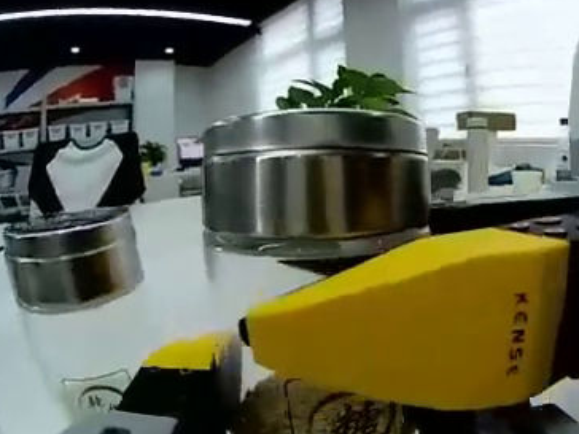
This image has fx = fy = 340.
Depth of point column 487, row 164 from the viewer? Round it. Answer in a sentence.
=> Relative to the camera, point column 487, row 164 sits at a depth of 86 centimeters.
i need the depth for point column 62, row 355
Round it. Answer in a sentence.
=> The camera is separated from point column 62, row 355 by 9 centimeters.
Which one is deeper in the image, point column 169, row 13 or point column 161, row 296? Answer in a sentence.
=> Between point column 161, row 296 and point column 169, row 13, the object deeper in the scene is point column 169, row 13.
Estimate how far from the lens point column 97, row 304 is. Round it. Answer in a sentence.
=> Measured from the camera, point column 97, row 304 is 9 centimeters away.
